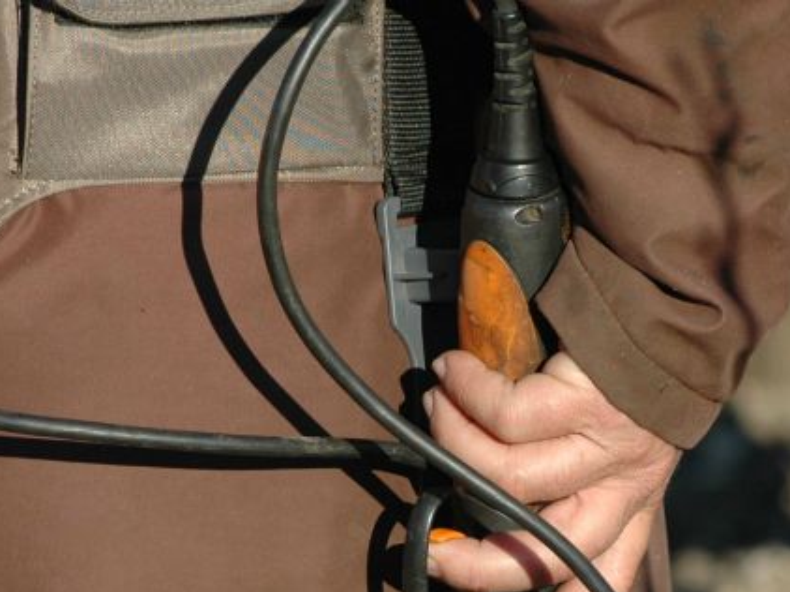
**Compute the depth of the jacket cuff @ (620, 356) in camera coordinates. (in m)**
1.33

